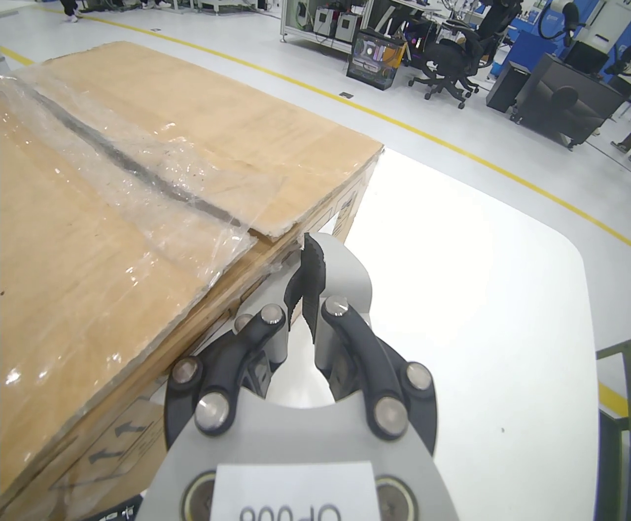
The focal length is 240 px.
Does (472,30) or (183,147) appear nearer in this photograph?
(183,147)

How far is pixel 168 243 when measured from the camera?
0.092 metres

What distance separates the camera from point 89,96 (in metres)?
0.153

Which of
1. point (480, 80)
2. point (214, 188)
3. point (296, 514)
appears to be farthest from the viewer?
point (480, 80)

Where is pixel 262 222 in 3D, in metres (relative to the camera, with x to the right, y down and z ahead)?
(-0.018, -0.015, 0.105)

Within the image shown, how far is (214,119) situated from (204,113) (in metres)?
0.010

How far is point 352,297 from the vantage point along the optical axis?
9.7 centimetres

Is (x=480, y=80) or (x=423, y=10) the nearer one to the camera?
(x=423, y=10)

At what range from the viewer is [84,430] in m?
0.062

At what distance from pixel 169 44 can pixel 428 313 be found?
3.642 m

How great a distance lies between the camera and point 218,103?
165 mm

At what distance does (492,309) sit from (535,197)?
2208 mm

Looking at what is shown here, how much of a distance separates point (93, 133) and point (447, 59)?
139.94 inches

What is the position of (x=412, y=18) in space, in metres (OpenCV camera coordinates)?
(1.313, -2.800, 2.525)

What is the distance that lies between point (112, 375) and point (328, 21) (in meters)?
3.964

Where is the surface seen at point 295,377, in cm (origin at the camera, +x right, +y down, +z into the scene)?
(-0.7, 11.3, 21.8)

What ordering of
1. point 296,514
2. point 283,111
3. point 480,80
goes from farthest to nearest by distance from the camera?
1. point 480,80
2. point 283,111
3. point 296,514

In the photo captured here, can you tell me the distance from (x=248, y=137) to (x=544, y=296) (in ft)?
1.425

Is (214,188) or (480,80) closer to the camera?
(214,188)

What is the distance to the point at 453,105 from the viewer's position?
256.2cm

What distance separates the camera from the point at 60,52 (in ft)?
6.605

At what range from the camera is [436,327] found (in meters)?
0.263

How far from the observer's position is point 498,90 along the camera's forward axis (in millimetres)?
2689
